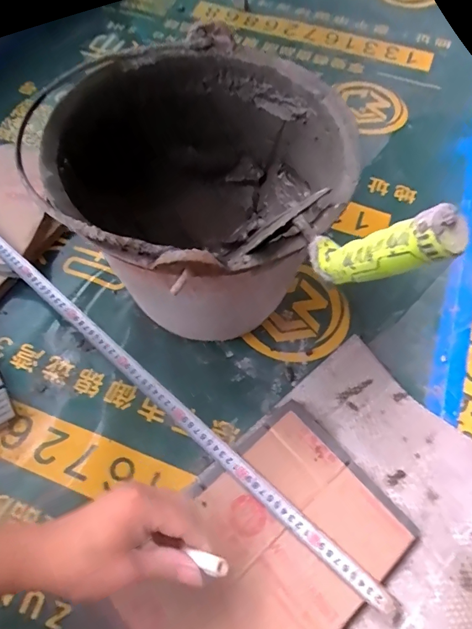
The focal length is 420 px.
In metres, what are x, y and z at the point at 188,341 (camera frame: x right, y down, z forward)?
(-0.064, 0.037, 0.574)

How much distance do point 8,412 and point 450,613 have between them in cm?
54.5

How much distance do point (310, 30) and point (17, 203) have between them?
75.8cm

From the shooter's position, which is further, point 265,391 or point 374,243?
point 265,391

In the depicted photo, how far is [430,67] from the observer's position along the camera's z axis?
91.2 centimetres

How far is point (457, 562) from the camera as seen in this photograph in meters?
0.454

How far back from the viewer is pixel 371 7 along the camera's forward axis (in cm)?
97.3

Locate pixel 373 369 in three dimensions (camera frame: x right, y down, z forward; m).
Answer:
(0.183, 0.073, 0.563)

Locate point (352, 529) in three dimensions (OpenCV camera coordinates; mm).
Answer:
(125, 230, 452)

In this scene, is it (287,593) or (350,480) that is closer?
(287,593)

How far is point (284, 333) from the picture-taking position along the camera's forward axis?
23.46 inches

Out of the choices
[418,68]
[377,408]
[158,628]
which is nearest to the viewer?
[158,628]

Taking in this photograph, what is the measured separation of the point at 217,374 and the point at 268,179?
0.877 ft

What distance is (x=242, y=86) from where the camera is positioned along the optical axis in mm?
511

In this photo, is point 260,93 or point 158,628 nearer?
point 158,628

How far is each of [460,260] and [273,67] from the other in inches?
15.80

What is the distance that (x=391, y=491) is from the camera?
48.8 centimetres

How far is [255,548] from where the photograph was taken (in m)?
0.440

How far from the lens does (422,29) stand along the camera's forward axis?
952 millimetres

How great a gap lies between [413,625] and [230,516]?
211 millimetres

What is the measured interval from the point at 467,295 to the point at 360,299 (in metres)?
0.164

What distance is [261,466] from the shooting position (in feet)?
1.589

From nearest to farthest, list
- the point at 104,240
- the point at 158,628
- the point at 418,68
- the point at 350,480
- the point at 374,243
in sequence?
the point at 374,243 → the point at 104,240 → the point at 158,628 → the point at 350,480 → the point at 418,68
